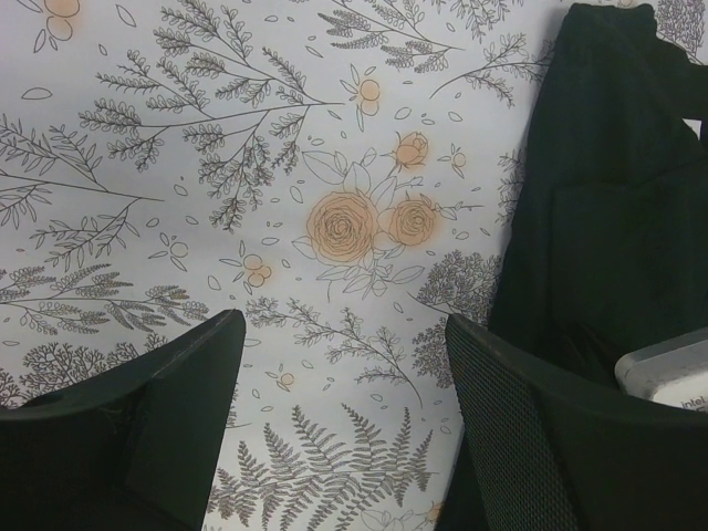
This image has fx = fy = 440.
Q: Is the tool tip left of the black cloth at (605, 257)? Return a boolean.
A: True
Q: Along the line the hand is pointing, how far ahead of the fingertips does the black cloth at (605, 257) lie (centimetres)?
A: 10.5 centimetres
